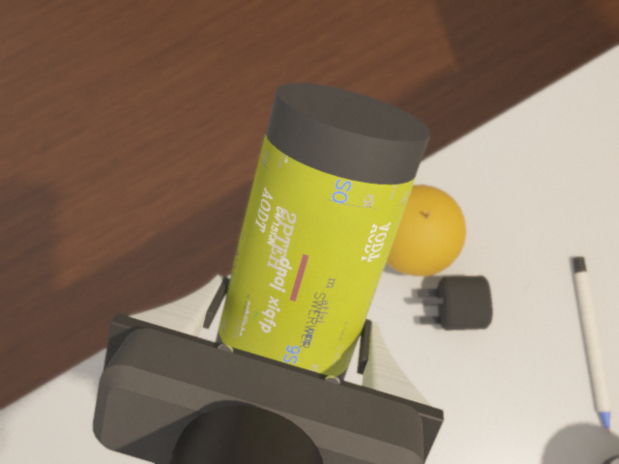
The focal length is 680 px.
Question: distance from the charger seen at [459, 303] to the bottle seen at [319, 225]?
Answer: It's about 31.3cm.

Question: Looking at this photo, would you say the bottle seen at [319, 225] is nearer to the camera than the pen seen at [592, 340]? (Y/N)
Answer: Y

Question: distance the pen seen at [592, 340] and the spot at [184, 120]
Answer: About 94.3cm, straight-line.

